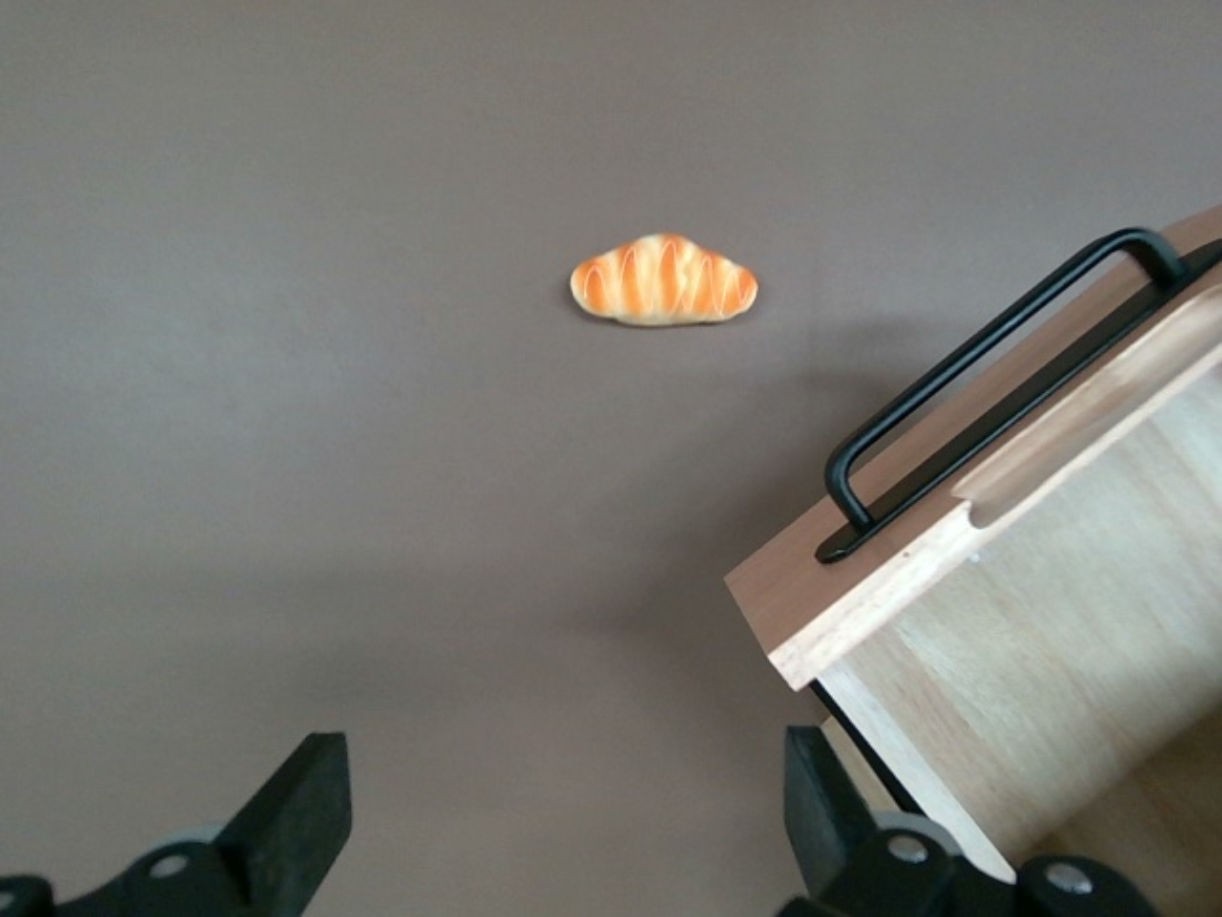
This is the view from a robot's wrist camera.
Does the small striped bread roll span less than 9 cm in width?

yes

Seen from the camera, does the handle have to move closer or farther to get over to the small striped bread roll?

farther

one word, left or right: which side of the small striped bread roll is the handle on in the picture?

right

